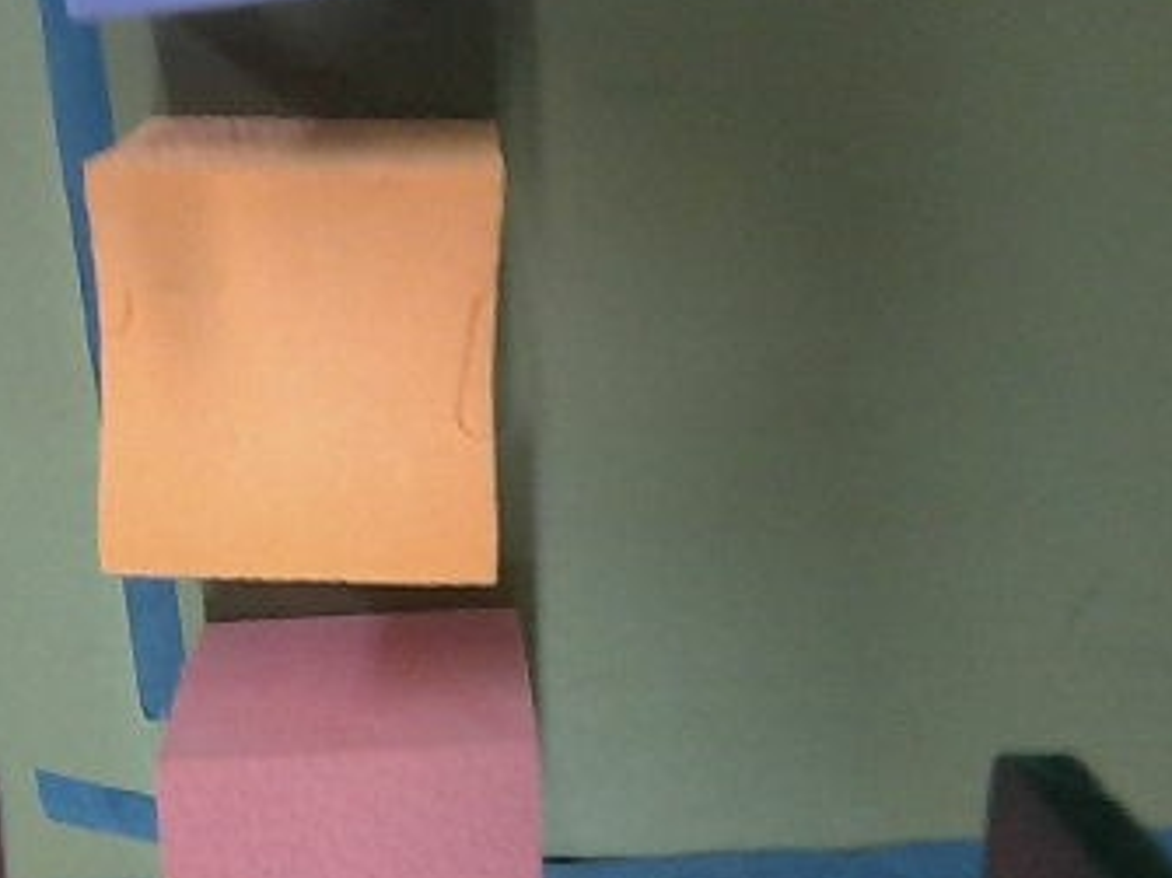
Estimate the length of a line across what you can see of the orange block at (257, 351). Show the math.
True span ~ 5.5 cm
Edges: (103, 351), (491, 351)
Apparent span = 491 - 103 = 388 px
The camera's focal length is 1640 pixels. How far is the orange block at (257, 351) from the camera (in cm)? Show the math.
Depth = focal length * true span / apparent span = 1640 * 5.5 / 388 = 23.2 cm
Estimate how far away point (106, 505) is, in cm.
24.1
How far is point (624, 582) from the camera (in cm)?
30.2
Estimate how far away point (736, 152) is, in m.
0.28
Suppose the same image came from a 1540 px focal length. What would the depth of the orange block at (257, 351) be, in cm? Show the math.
Depth = focal length * true span / apparent span = 1540 * 5.5 / 388 = 21.8 cm
